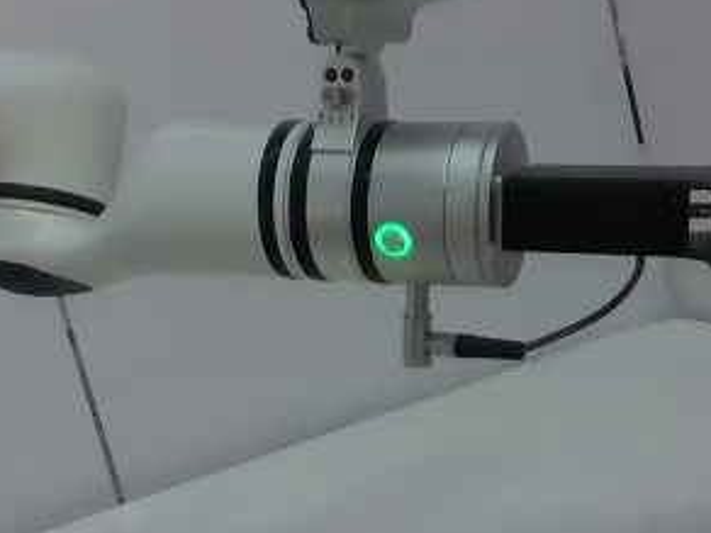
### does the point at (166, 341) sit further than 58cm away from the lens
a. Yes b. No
a.

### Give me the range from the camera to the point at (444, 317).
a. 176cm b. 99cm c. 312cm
b.

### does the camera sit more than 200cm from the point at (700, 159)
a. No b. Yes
a.

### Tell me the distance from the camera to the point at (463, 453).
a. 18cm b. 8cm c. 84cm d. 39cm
c.

